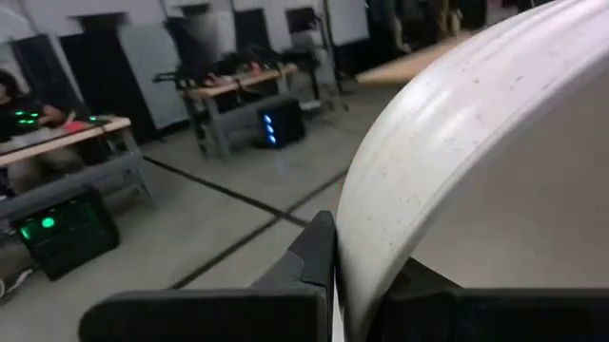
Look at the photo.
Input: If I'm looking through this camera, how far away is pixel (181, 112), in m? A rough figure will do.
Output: About 3.7 meters
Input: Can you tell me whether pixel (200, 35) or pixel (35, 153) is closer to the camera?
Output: Pixel (35, 153)
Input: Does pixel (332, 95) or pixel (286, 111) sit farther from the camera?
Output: Pixel (332, 95)
